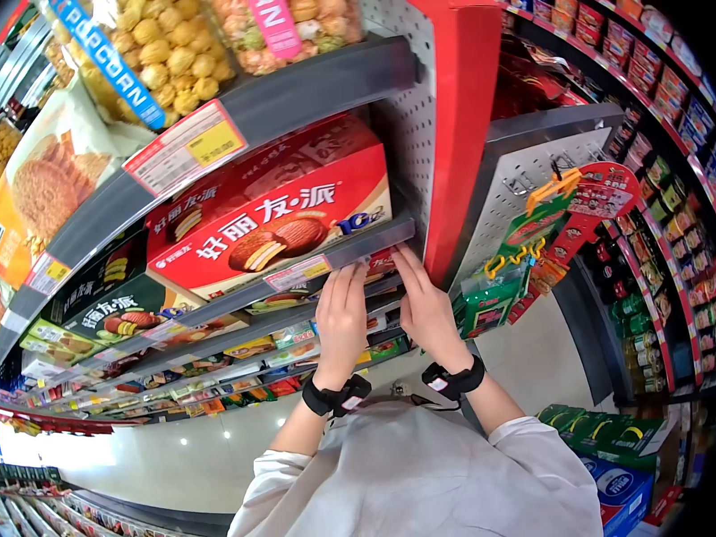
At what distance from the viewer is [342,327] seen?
0.969ft

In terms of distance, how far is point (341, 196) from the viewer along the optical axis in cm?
24.7

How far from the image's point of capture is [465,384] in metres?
0.335

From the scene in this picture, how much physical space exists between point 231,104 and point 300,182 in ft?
0.332

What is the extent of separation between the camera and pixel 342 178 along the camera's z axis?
226 millimetres

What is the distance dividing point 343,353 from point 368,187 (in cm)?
18.8

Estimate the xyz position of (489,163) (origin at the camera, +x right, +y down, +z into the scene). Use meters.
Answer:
(0.101, -0.079, 0.181)

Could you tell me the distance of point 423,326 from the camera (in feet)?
1.147

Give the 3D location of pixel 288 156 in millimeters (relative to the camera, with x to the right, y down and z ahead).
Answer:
(-59, -98, 220)

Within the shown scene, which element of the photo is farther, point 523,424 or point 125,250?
point 523,424

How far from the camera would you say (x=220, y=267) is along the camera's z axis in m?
0.258

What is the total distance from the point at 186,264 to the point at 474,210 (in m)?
0.280

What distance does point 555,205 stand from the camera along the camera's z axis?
0.724ft

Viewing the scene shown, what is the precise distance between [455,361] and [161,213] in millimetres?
398

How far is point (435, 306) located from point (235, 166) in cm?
28.4

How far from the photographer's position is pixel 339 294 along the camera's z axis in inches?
12.26

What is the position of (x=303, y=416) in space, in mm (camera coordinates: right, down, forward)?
(-69, 200, 328)

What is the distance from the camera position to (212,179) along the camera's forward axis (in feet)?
0.756

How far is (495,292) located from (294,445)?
1.132ft
